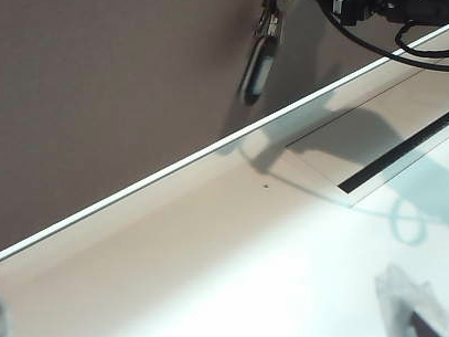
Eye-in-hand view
estimated depth of the keys located at (x=258, y=63) ... 49 cm
the keys located at (x=258, y=63) L/R ... right
